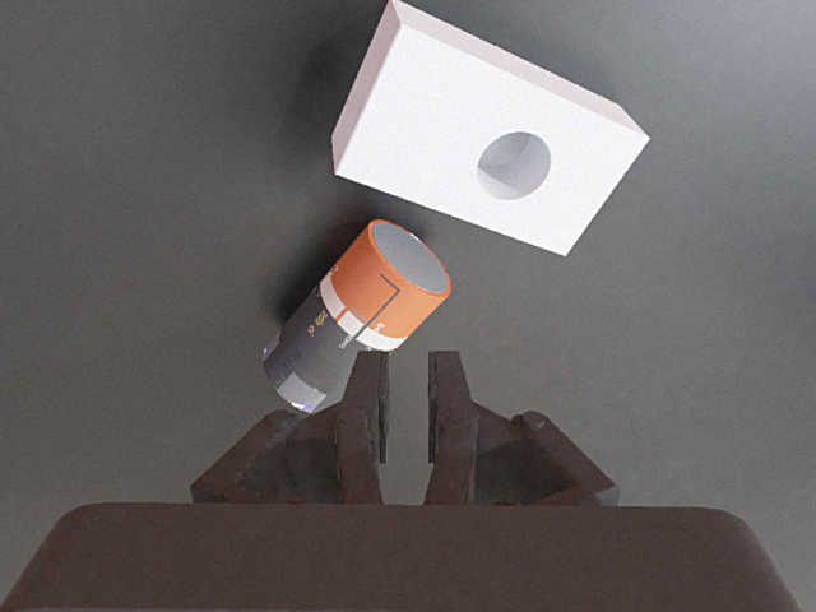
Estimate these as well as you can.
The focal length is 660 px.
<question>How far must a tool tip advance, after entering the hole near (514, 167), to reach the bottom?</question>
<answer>2 centimeters</answer>
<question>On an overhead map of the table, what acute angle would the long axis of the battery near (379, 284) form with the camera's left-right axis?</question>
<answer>51 degrees</answer>
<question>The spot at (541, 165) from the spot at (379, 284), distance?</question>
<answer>6 centimeters</answer>
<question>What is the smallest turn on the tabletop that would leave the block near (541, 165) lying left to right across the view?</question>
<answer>25 degrees</answer>
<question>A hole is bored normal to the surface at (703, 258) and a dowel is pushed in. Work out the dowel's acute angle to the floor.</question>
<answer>90 degrees</answer>
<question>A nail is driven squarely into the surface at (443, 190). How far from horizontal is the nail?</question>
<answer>90 degrees</answer>
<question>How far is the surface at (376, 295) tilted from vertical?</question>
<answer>61 degrees</answer>
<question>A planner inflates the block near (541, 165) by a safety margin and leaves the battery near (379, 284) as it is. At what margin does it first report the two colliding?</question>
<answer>2 centimeters</answer>
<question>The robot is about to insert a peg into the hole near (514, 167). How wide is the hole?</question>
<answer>2 centimeters</answer>
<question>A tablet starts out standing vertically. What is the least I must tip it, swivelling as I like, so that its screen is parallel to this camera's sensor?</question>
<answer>50 degrees</answer>
